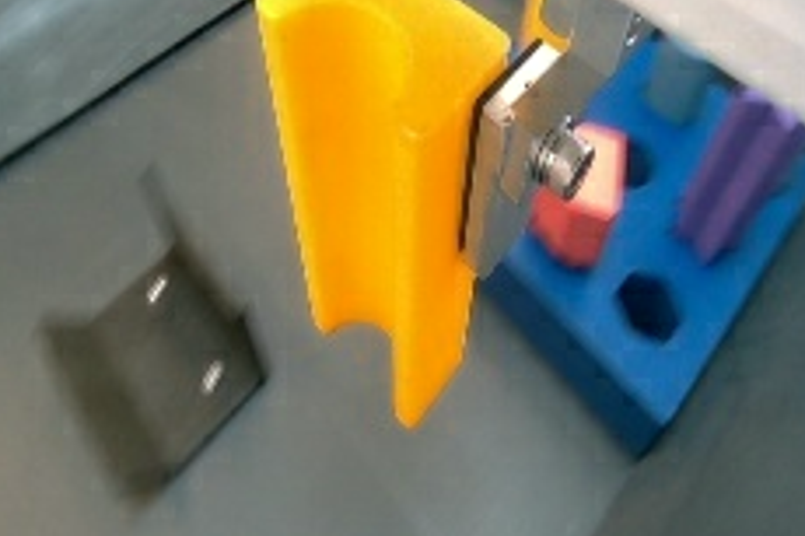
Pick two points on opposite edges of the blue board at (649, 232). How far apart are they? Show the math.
True span ~ 21.6 cm
Endpoints: (565, 369), (723, 112)
Span in the image = sqrt((723 - 565)**2 + (369 - 112)**2) = 302 px
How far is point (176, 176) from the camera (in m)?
0.476
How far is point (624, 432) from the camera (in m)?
0.360
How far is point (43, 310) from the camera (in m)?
0.419
